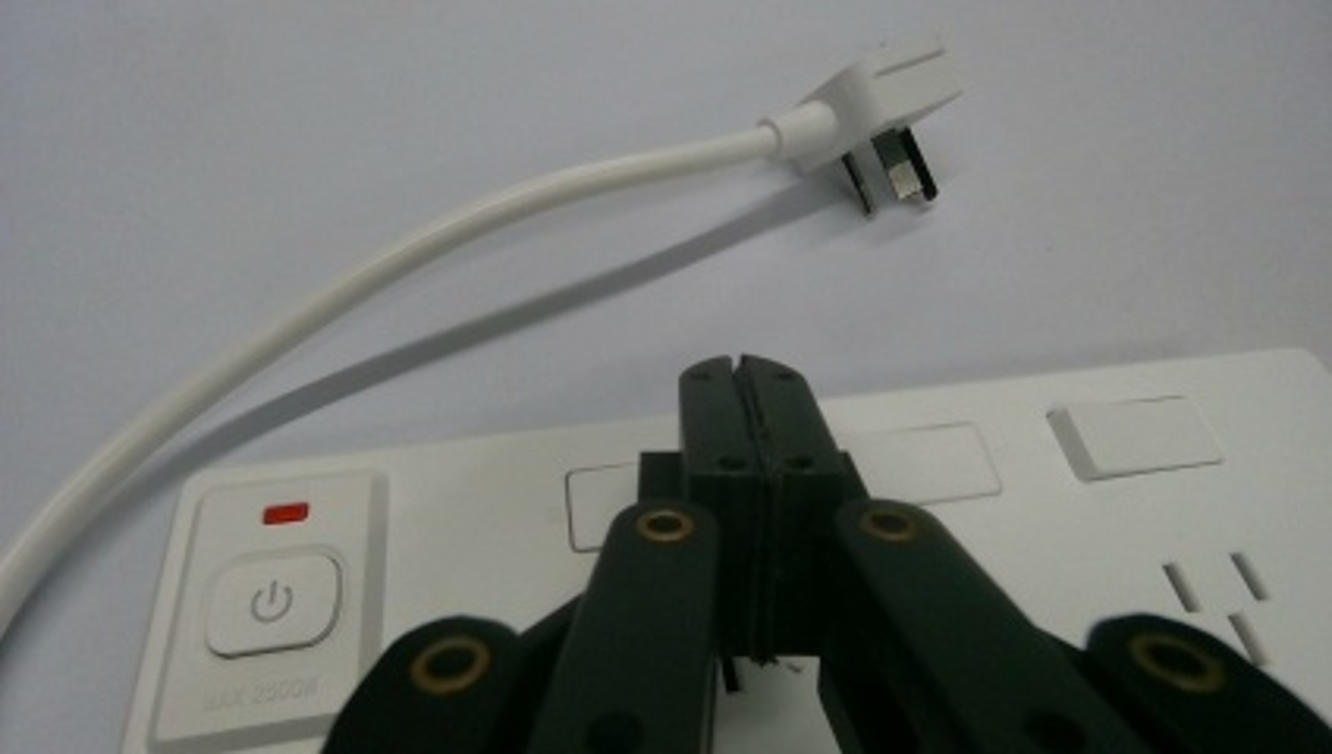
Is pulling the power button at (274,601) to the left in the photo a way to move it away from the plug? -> yes
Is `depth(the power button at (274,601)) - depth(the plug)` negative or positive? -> negative
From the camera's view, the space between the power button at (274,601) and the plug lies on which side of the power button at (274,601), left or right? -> right
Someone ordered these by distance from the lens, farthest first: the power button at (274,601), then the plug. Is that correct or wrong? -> wrong
